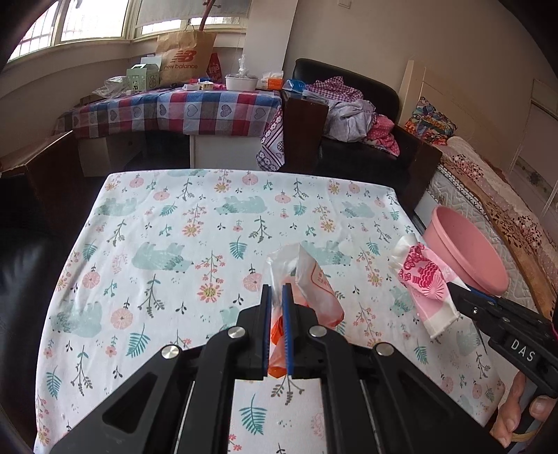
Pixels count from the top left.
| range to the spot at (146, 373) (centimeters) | 5.1 |
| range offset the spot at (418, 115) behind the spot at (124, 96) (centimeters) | 44.8 |
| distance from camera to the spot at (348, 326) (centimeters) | 18.2 |
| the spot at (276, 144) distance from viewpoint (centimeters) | 86.3 |
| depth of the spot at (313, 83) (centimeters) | 106.0 |
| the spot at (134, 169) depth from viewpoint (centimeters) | 113.1 |
